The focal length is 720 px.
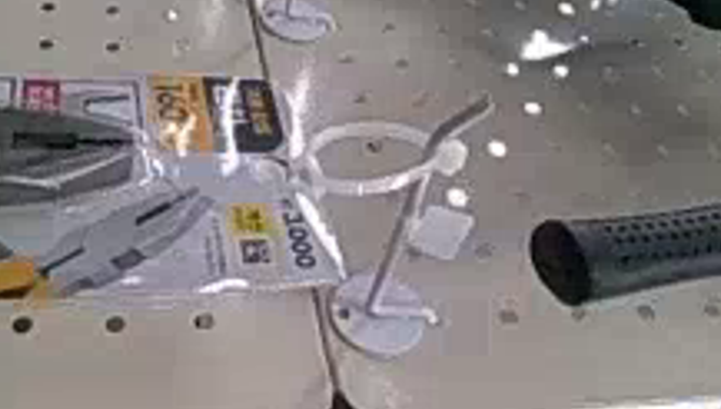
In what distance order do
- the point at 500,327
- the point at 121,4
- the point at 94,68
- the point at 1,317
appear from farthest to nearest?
1. the point at 121,4
2. the point at 94,68
3. the point at 500,327
4. the point at 1,317

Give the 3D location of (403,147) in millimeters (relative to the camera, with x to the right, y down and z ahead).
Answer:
(17, -24, 319)

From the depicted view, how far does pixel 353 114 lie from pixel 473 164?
5.6cm

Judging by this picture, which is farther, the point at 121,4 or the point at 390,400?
the point at 121,4

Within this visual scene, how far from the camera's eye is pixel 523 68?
385mm

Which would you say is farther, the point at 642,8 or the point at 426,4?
the point at 642,8

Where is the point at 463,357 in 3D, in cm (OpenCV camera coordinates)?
(3.4, 5.3, 25.3)

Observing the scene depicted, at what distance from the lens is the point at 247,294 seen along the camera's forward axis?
244 millimetres

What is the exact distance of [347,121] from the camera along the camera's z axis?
12.61 inches

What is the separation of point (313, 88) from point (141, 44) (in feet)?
0.267

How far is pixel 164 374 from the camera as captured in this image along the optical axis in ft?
0.707

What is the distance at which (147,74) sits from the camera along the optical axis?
30.6cm

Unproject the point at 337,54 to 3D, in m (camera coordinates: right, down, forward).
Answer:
(-0.012, -0.072, 0.353)

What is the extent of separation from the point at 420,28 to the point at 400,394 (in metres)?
0.215

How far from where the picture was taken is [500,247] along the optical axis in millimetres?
294

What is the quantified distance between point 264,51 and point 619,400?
0.209 m

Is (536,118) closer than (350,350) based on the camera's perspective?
No

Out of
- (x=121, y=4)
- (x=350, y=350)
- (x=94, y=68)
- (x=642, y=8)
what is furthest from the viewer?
(x=642, y=8)

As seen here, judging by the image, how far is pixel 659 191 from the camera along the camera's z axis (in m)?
0.345

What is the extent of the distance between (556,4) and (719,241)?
264 millimetres

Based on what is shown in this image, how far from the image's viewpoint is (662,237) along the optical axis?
20.1 cm

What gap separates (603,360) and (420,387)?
72 millimetres

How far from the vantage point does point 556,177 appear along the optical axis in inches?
13.07
